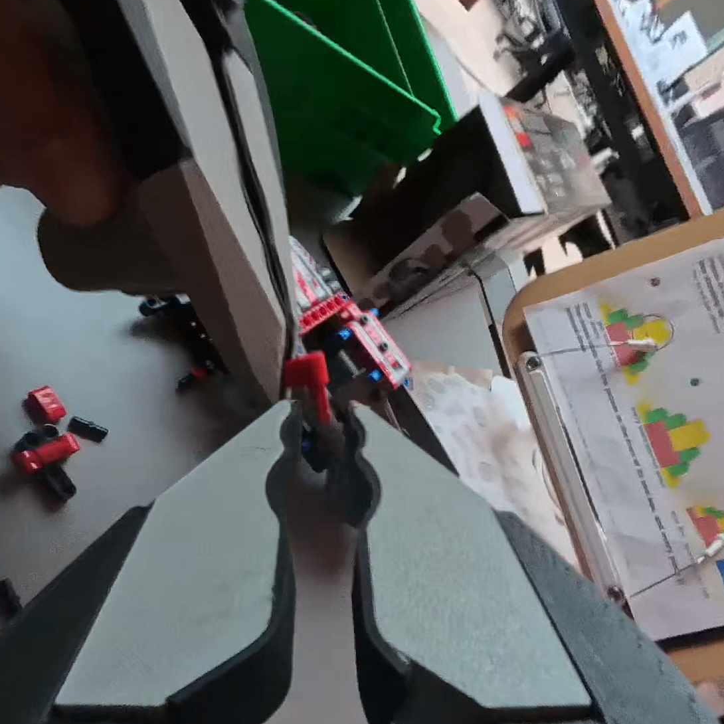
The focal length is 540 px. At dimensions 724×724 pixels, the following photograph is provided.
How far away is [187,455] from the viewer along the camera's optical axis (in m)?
0.27

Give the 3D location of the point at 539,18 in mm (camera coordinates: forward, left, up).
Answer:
(5129, -1407, 2697)

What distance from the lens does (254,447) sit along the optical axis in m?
0.11

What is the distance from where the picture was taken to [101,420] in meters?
0.24

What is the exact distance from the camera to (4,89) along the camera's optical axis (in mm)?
121

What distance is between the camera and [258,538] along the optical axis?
3.30 inches

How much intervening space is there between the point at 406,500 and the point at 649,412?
411mm

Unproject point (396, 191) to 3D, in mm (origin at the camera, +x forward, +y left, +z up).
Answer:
(488, -26, 134)

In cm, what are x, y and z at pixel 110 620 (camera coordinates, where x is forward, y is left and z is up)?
(6.6, 3.5, -3.6)

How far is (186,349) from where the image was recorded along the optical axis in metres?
0.30

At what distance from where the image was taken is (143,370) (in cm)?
27.0

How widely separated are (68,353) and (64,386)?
0.057ft

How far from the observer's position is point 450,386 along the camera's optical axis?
0.47 m

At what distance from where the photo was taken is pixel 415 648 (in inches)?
2.58
